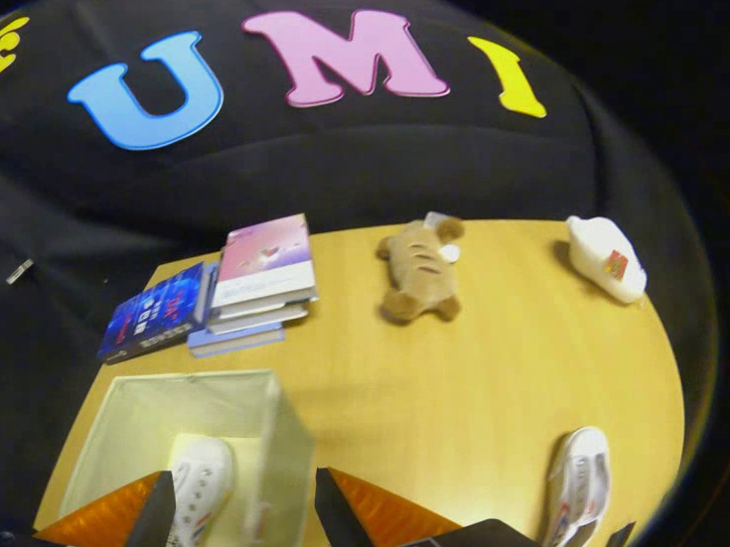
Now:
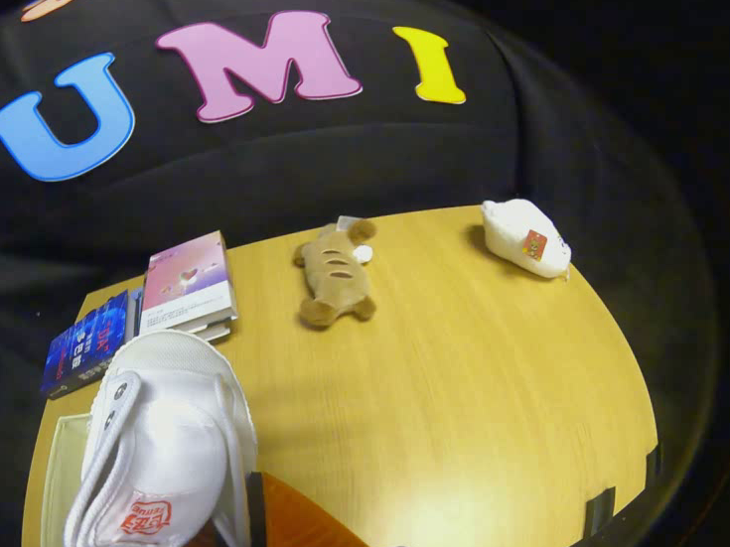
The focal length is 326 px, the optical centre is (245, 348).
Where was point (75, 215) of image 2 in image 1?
[157, 185]
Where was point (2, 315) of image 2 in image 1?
[68, 277]
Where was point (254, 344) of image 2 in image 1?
[330, 331]
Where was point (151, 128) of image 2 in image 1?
[239, 106]
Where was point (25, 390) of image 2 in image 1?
[80, 353]
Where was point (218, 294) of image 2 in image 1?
[299, 273]
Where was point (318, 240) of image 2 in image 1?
[404, 234]
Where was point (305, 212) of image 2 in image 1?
[388, 208]
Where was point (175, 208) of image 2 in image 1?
[260, 188]
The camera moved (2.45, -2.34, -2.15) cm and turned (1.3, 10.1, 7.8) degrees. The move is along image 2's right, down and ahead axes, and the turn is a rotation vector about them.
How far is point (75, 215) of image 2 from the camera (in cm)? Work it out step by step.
In image 1: (157, 185)
Lens distortion: too large to triangulate
Depth by eye ≈ 62.8 cm
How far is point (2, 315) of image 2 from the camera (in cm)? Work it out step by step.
In image 1: (68, 277)
Lens distortion: too large to triangulate
Depth by eye ≈ 78.0 cm
